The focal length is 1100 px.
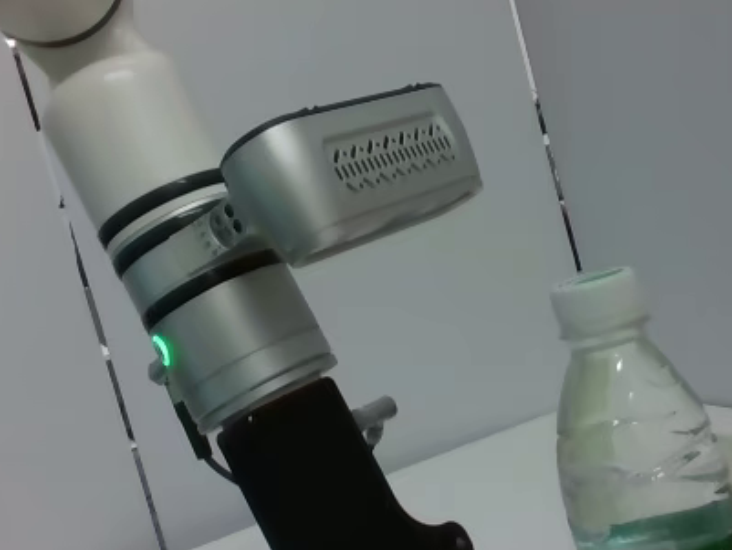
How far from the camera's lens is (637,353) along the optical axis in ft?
1.26

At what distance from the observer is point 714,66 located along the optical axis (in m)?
0.74

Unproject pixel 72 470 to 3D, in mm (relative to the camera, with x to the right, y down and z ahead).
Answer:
(-223, 148, 852)

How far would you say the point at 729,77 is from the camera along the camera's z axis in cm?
73.0

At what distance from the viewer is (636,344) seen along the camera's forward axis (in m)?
0.39

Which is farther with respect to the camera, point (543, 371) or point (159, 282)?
point (543, 371)

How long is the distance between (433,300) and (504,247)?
0.258ft

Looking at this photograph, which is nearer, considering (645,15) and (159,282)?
(159,282)

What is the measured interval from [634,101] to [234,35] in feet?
1.03

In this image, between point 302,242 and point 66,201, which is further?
point 66,201

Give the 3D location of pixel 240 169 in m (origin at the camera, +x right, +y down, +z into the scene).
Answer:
(-0.042, -0.035, 0.370)

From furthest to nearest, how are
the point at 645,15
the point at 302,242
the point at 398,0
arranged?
the point at 398,0, the point at 645,15, the point at 302,242

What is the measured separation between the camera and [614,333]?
1.254 ft

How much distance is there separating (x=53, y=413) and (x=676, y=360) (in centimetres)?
48.5

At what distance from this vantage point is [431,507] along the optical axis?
78.5cm

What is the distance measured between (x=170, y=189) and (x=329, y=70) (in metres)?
0.50

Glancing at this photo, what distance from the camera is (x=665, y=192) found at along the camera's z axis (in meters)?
0.83

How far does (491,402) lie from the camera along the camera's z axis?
3.089ft

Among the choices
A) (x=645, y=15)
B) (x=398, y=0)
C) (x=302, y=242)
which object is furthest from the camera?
(x=398, y=0)

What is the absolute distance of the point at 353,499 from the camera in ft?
1.28

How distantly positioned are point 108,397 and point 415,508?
25.3 cm

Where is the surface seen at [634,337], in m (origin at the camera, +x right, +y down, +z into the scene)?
(0.094, 0.022, 0.385)

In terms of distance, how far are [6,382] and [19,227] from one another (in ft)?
0.38
